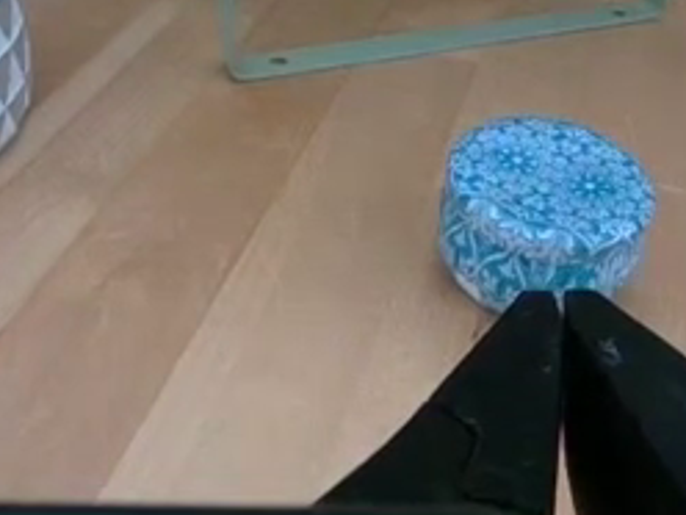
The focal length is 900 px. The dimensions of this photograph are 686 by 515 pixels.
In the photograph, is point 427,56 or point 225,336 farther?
point 427,56

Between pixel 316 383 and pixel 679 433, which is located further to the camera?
pixel 316 383

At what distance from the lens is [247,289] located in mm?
270

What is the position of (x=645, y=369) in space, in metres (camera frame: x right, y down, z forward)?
(0.028, 0.010, 0.080)

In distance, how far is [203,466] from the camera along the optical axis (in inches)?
8.94

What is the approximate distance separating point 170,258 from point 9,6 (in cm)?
9.3

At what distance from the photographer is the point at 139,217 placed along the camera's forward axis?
290 millimetres

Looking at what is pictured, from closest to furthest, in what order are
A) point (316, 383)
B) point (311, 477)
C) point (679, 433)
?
point (679, 433) → point (311, 477) → point (316, 383)

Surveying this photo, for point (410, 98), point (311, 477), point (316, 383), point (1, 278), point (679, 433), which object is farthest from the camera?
point (410, 98)

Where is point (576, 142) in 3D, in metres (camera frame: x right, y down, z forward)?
(0.072, -0.035, 0.268)

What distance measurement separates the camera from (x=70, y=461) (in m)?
0.227

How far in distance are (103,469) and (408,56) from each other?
0.703 ft

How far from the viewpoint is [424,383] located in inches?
9.75

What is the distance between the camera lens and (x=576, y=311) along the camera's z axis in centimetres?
9.6

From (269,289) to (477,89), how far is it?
137 millimetres

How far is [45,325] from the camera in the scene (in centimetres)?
25.7

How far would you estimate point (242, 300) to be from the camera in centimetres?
26.7

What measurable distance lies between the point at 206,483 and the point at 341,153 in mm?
136

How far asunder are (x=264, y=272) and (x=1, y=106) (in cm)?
10.0

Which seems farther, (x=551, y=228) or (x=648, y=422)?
(x=551, y=228)

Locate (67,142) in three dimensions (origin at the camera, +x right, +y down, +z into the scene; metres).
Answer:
(-0.091, -0.039, 0.315)

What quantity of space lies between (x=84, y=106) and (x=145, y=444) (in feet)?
0.481

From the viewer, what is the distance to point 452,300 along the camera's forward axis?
0.271 meters
